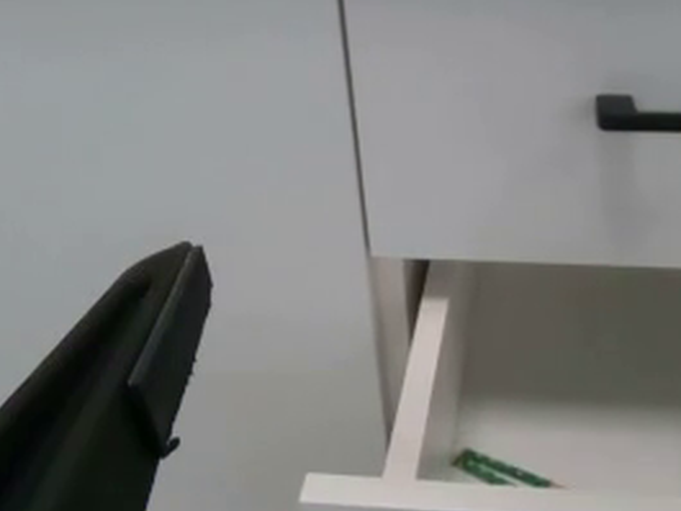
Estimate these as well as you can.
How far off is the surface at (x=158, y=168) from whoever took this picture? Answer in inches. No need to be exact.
21 inches.
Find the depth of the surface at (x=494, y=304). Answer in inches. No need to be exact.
29 inches.
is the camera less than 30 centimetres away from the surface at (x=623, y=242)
Nope.
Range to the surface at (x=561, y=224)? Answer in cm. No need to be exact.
50 centimetres.
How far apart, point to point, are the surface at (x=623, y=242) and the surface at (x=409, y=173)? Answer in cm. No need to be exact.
14 centimetres.
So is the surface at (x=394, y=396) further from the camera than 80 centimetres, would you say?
Nope.
